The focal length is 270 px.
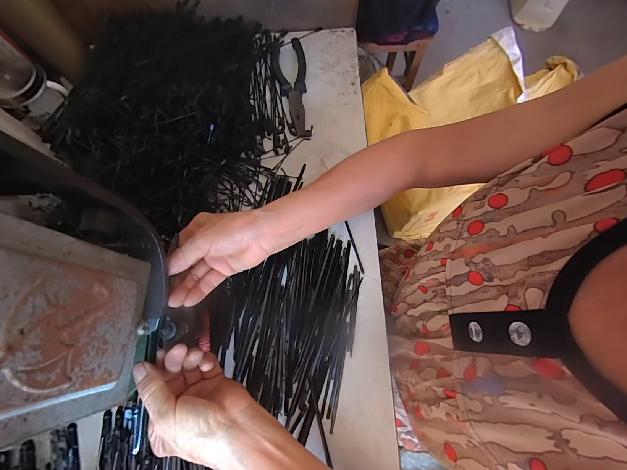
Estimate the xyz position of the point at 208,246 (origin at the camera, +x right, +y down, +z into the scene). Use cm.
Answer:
(-10.0, 1.1, 25.4)

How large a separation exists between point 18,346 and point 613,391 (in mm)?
271

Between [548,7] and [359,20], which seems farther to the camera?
[548,7]

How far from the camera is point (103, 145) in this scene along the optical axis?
0.34 meters

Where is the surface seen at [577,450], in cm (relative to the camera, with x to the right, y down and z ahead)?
(14.3, 11.7, 14.5)

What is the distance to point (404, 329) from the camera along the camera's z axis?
0.32 meters

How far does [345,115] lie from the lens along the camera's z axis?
407 millimetres

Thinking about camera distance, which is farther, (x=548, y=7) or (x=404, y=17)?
(x=548, y=7)

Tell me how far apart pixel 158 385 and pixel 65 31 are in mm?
520

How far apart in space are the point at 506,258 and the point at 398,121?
0.56 metres

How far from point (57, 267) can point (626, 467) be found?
0.941ft

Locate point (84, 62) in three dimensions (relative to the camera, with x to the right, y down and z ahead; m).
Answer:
(-0.367, -0.276, 0.428)

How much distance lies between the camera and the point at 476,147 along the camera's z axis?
0.24 m

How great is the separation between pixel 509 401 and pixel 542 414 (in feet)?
0.06

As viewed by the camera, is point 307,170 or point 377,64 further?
point 377,64

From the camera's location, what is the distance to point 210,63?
393 mm

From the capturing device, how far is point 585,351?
0.15 m

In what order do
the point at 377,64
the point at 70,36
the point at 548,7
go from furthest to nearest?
the point at 548,7 > the point at 377,64 > the point at 70,36

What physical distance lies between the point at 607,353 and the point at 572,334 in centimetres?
1.6

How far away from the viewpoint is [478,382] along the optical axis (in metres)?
0.20

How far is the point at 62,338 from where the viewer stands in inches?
4.93

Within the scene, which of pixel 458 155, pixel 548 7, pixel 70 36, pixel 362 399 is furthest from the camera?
pixel 548 7

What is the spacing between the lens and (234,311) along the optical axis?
0.33m
